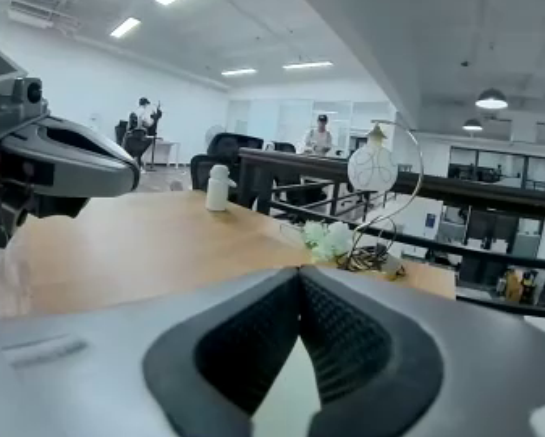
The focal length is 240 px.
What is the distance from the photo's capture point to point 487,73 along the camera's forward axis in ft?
10.794

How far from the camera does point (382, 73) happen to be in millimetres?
2533

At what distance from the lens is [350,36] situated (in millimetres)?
1728

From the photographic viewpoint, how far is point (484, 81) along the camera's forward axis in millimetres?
3595

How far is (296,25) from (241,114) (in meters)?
2.876

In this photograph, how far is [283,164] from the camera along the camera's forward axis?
3.596 feet

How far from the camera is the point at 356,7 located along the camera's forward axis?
1.470m

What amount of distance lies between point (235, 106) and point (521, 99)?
24.866 feet

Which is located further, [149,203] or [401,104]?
[401,104]

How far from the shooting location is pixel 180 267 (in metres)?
0.572

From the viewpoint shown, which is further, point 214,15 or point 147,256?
point 214,15

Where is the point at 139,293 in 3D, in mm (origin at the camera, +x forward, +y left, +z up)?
(452, 247, -150)

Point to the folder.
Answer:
[283, 411]

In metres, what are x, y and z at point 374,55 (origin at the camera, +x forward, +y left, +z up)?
(2.068, -1.095, 1.693)

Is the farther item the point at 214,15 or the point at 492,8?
the point at 214,15

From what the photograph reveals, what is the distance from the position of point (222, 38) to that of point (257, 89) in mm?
1659

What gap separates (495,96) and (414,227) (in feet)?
15.325

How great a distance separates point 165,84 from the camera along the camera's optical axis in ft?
18.685
